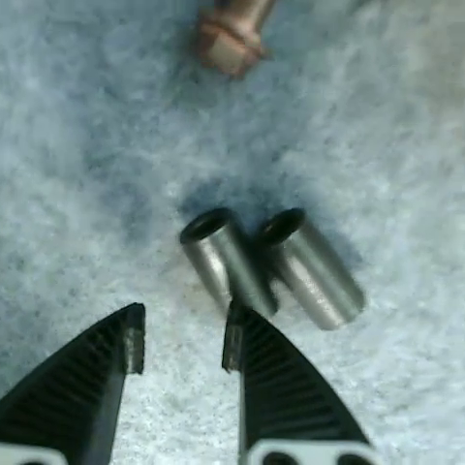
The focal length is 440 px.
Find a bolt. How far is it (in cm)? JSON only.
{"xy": [231, 47], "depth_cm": 10.2}
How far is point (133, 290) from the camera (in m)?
0.142
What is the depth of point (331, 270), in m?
0.125
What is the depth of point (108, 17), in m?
0.109
